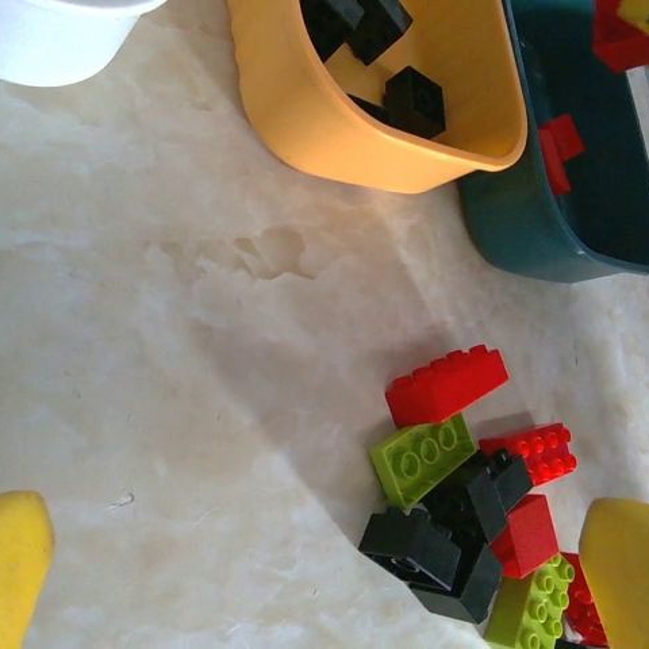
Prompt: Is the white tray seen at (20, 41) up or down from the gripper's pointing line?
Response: up

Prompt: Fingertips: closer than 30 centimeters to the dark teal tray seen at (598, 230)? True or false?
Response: false

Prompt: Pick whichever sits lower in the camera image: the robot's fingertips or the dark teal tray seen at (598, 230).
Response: the robot's fingertips

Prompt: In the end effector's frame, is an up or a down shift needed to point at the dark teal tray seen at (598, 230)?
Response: down

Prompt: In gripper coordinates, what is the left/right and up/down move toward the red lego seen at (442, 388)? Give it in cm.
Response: 6 centimeters to the right and 7 centimeters down

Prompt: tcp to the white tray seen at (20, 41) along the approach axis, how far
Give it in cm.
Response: 12 centimeters

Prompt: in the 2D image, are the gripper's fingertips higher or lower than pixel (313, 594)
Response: higher

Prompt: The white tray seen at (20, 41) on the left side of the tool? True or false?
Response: true

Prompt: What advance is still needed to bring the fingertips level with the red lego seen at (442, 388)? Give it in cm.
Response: 15 centimeters

